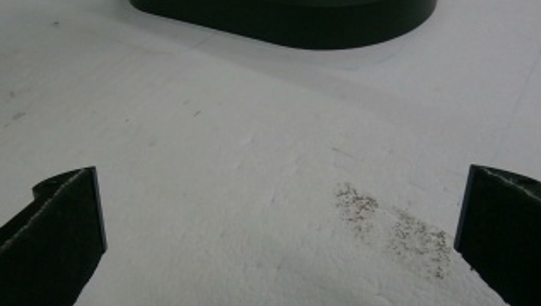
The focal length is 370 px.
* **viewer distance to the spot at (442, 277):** 13.9 cm
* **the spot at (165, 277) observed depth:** 14.5 cm
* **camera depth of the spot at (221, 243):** 15.5 cm
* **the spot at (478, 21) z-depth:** 26.5 cm
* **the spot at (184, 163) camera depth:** 19.1 cm
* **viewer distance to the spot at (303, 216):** 16.3 cm
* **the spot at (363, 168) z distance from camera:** 17.9 cm
